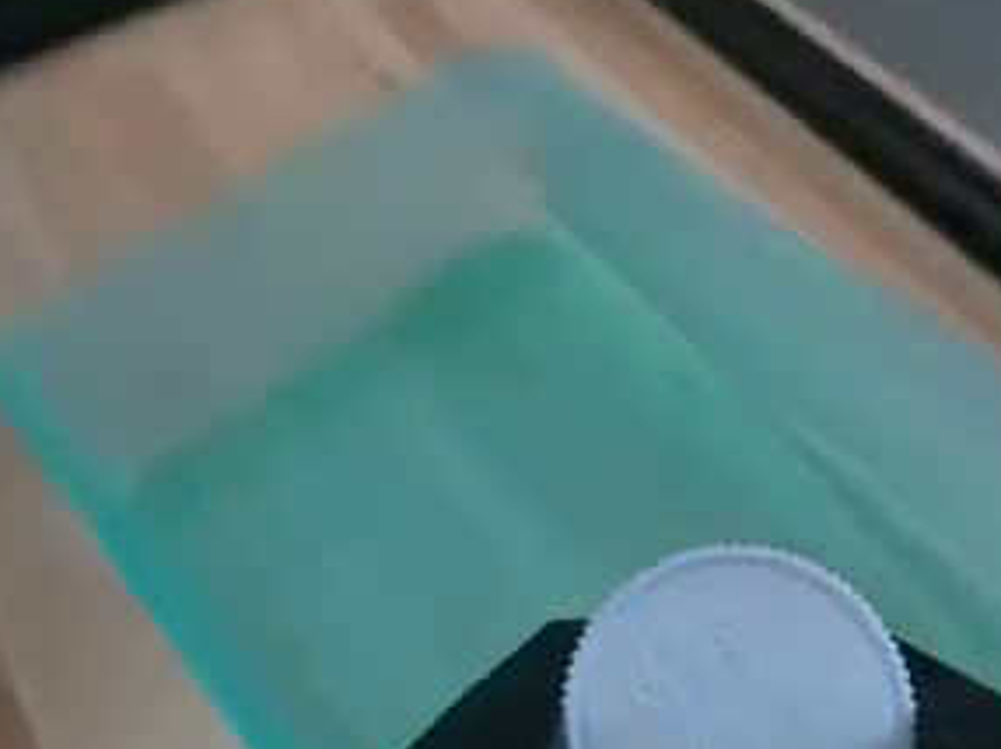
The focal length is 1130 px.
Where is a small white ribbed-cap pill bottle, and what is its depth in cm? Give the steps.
Location: (740, 726)
Edge pixels: (561, 729), (918, 729)
Apparent size = 918 − 561 = 357 px
Real size ≈ 2.7 cm
Distance = focal length × real size / apparent size = 1130 × 2.7 / 357 = 8.5 cm
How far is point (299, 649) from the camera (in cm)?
31.9
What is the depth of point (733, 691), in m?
0.087
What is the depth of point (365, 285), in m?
0.398
